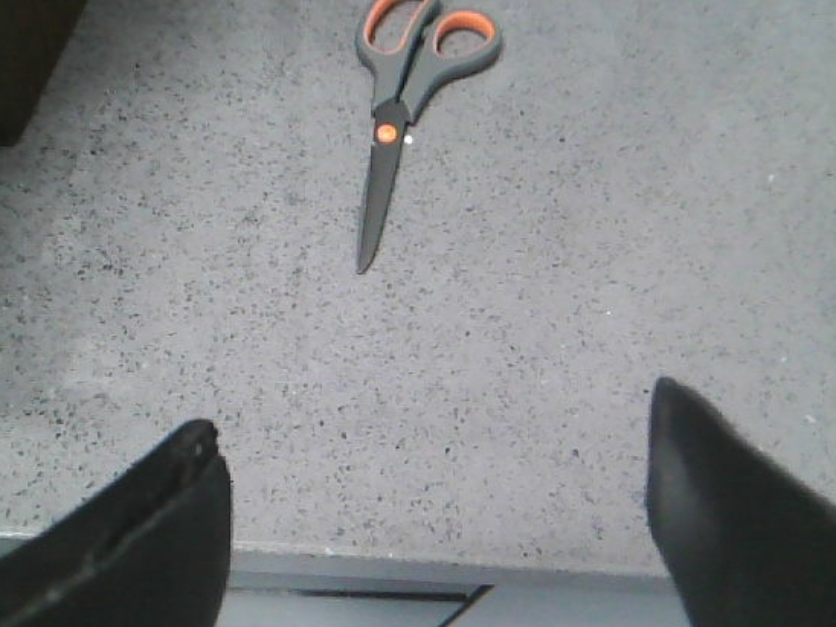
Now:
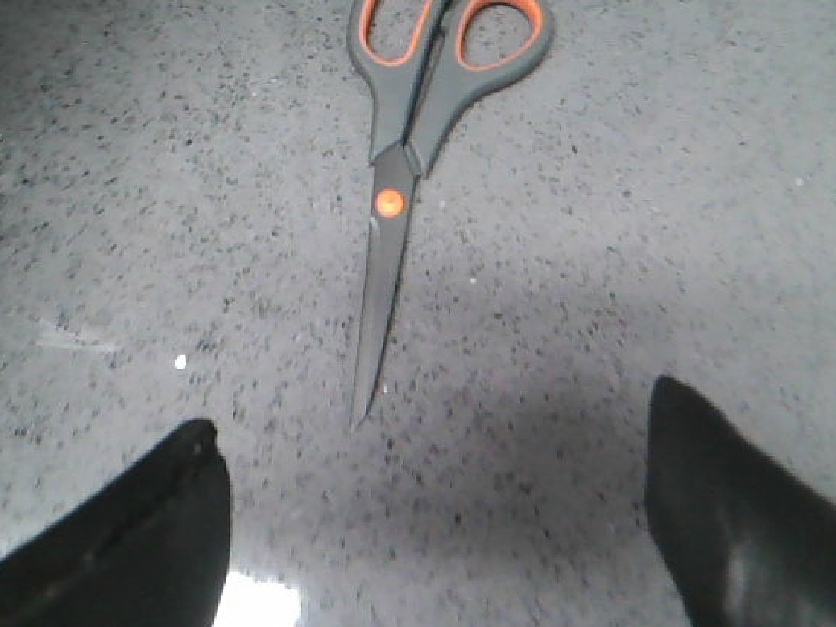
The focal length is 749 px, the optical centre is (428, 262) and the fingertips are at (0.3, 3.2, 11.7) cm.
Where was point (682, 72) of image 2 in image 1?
[598, 71]
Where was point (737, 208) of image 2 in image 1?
[645, 151]
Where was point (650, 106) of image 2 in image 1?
[576, 90]
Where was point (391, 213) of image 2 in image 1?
[388, 140]
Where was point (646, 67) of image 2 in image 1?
[571, 68]
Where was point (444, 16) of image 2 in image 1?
[424, 30]
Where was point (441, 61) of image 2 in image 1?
[423, 54]
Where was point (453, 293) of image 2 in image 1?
[435, 195]
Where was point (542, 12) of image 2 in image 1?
[494, 28]
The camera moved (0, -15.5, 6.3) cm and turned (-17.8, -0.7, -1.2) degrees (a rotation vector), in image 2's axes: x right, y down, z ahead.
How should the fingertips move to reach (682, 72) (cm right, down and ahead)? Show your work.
Same point in image 1: (598, 71)
Lens distortion: small
With the camera's turn undone = (598, 71) rotated by (17.8, 0.7, 1.2) degrees = (640, -205)
Shift in y = -205 - 72 = -277 px
Pixels from centre = -205 - 262 = -467 px
Depth = (focal length · move down - pixels from centre · move ahead) / shift = (749 · (-15.5) - (-467) · 6.3) / (-277) = (-11609.5 - (-2942.1)) / (-277) = -8667.4 / (-277) = 31.3 cm
Right of the camera = (x - centre x) · depth / focal length = (682 - 428) · 31.3 / 749 = 10.6 cm
Down from the camera = (y - centre y) · depth / focal length = (72 - 262) · 31.3 / 749 = -7.9 cm
Offset = (right, down, depth) - fingertips = (10.6, -7.9, 31.3) - (0.3, 3.2, 11.7) = (10.3, -11.1, 19.6) cm
Would the fingertips close on that exact spot? no
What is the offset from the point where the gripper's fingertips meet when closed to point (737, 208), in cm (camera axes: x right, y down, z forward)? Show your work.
Same point in image 1: (645, 151)
Lens distortion: small
With the camera's turn undone = (645, 151) rotated by (17.8, 0.7, 1.2) degrees = (683, -103)
Shift in y = -103 - 208 = -311 px
Pixels from centre = -103 - 262 = -365 px
Depth = (focal length · move down - pixels from centre · move ahead) / shift = (749 · (-15.5) - (-365) · 6.3) / (-311) = (-11609.5 - (-2299.5)) / (-311) = -9310 / (-311) = 29.9 cm
Right of the camera = (x - centre x) · depth / focal length = (737 - 428) · 29.9 / 749 = 12.3 cm
Down from the camera = (y - centre y) · depth / focal length = (208 - 262) · 29.9 / 749 = -2.2 cm
Offset = (right, down, depth) - fingertips = (12.3, -2.2, 29.9) - (0.3, 3.2, 11.7) = (12.0, -5.4, 18.2) cm
Would the fingertips close on that exact spot? no
